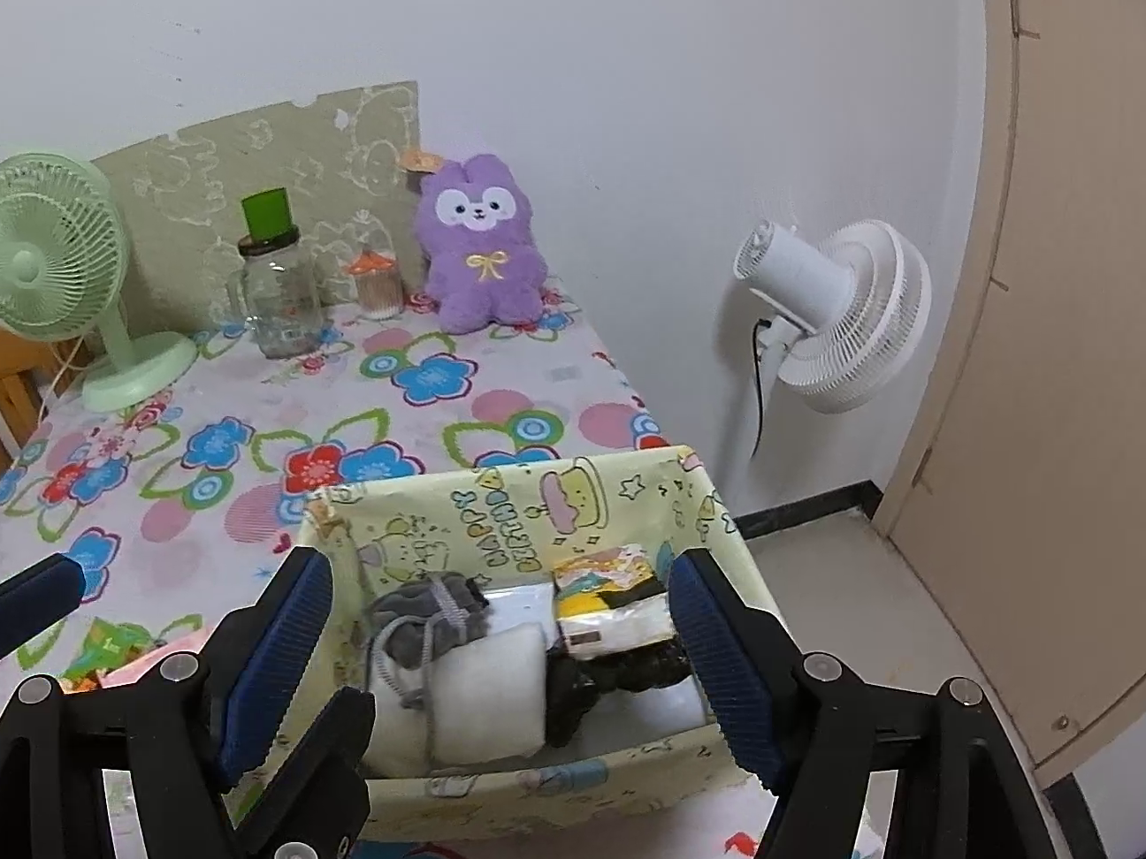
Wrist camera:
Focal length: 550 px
Q: Does the purple plush bunny fit in 20 cm of space side to side? Write 1 for yes and 0 for no.
A: 1
Q: Please give distance of the purple plush bunny at [476, 216] from the white floor fan at [849, 300]. Tell me briefly.
A: About 49 cm, straight-line.
Q: Report the depth value at the purple plush bunny. Tell me briefly.
A: 58 cm, roughly.
Q: At what distance from the camera does the white floor fan appear? Tell me briefly.
A: About 60 cm.
